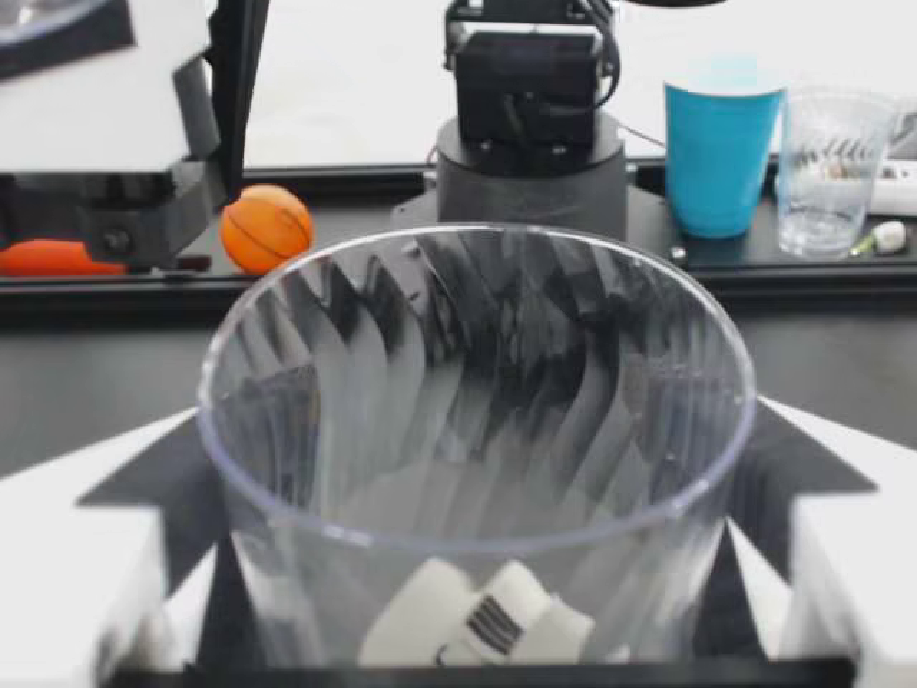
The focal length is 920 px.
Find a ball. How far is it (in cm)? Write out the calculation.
Pixel: (265, 228)
Opposite edges: (225, 247), (303, 204)
Apparent span = sqrt((303 - 225)^2 + (247 - 204)^2) = 89 px
True span ≈ 6.0 cm
Distance = focal length * true span / apparent span = 920 * 6.0 / 89 = 62.0 cm
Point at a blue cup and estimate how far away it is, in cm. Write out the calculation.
Pixel: (721, 113)
Opposite edges: (723, 61), (726, 237)
Apparent span = sqrt((726 - 723)^2 + (237 - 61)^2) = 176 px
True span ≈ 12.3 cm
Distance = focal length * true span / apparent span = 920 * 12.3 / 176 = 64.3 cm
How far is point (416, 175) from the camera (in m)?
0.741
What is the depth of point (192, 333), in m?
0.588
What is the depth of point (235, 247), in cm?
61.5
